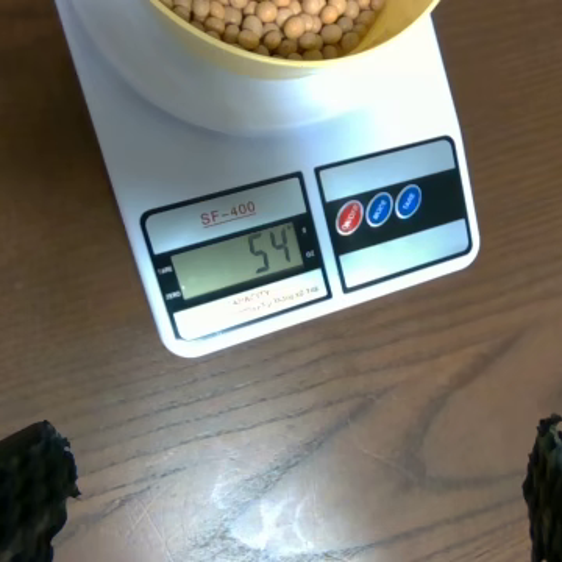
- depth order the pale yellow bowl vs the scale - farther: the scale
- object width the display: 1.8 cm
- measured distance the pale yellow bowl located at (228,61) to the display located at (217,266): 8.1 cm
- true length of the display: 5.1 cm
